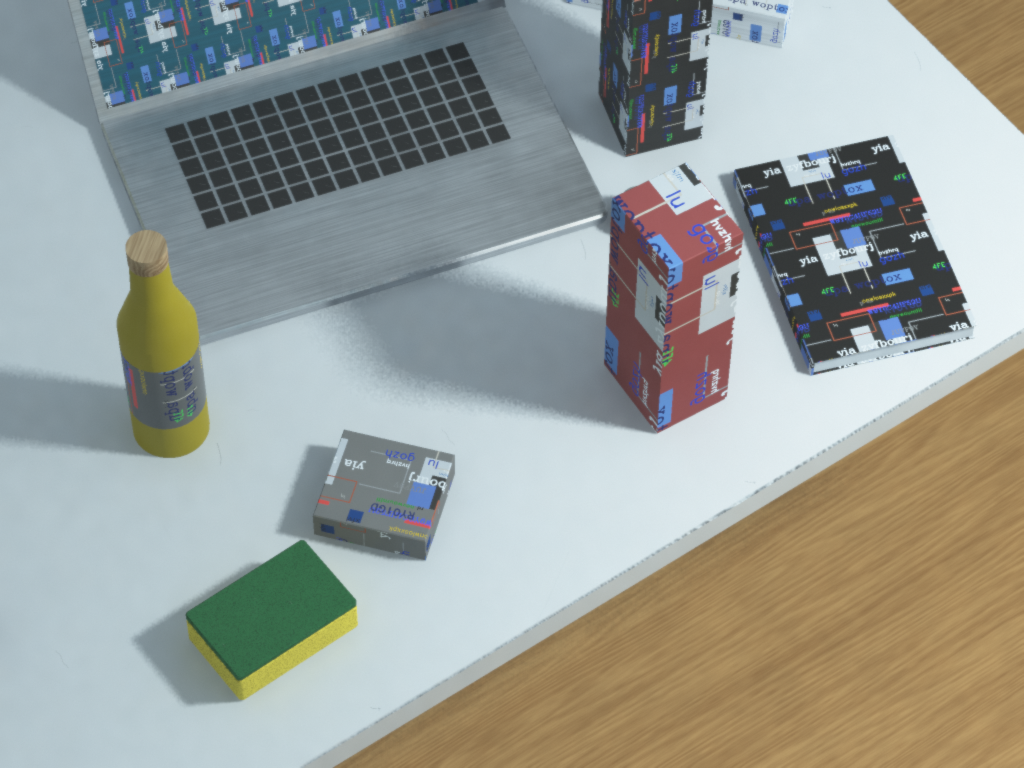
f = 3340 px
The distance from the camera to the box seen at 384,494 is 2.5 m.
Pixel 965,397 appears at a camera distance of 3.4 m.
The depth of the bottle seen at 161,354 is 2.5 m.
The distance between the camera and the book seen at 853,255 comes out to 2.7 m.
The camera depth at pixel 460,239 is 2.7 m.
The estimated depth of pixel 63,494 from the camera is 2.6 m.
